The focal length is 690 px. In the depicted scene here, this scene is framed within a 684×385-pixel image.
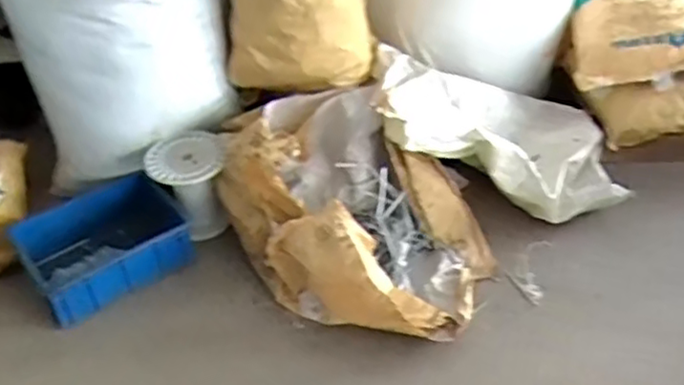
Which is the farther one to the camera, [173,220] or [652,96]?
[652,96]

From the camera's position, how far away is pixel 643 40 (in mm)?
1948

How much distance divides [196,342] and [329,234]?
15.28 inches

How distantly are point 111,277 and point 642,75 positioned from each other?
1.551 metres

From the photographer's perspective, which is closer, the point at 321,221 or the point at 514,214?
the point at 321,221

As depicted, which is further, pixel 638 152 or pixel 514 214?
pixel 638 152

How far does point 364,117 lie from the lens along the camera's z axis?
65.46 inches

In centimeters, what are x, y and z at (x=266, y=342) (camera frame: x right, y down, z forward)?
(-17.0, 33.6, 154.5)

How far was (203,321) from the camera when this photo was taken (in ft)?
5.235

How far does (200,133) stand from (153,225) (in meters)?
0.270

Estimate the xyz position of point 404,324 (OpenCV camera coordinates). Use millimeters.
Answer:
(135, 284, 1488)

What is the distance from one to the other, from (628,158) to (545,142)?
308mm

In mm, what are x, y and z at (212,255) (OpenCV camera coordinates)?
(-324, 158, 1730)

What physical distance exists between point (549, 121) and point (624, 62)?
10.66 inches

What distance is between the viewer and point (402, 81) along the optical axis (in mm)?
1876

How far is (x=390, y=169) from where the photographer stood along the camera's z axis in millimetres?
1736

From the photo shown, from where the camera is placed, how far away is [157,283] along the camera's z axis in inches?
65.23

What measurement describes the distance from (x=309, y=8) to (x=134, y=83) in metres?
0.462

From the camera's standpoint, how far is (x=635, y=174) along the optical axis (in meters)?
2.124

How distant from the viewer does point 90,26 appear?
61.12 inches

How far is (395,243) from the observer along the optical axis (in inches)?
69.30

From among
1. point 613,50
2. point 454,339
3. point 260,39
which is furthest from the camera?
point 613,50

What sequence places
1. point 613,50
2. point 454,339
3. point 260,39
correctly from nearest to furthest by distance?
point 454,339 → point 260,39 → point 613,50
